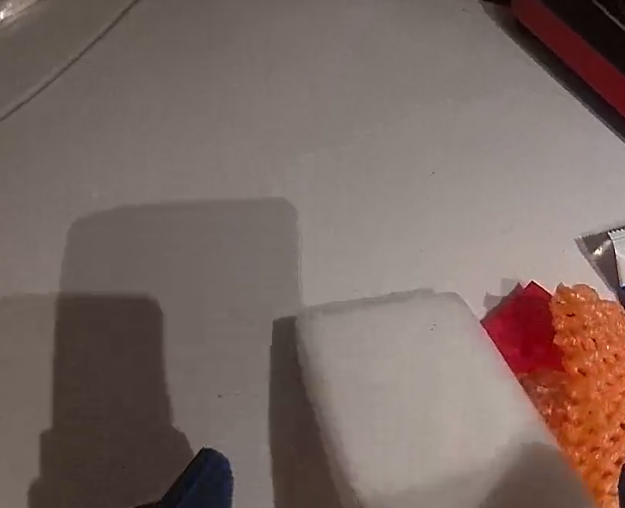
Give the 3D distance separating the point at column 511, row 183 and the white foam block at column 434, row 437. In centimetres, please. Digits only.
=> 15.1
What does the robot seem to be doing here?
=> It seems to be reaching for or handling a white, foam-like block on a pale surface.
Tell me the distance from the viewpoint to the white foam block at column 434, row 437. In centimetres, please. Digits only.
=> 11.6
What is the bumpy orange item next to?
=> A white block and something red
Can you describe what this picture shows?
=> A pale surface holds a white foam-like block beside a bumpy orange item and something red, with a red and black object in the top right corner, dark shadows on the left and a dark blue tip at the bottom edge.
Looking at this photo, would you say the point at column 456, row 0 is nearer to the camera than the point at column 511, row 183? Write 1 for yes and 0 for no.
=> 0
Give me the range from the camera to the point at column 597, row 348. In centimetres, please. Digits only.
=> 13.9
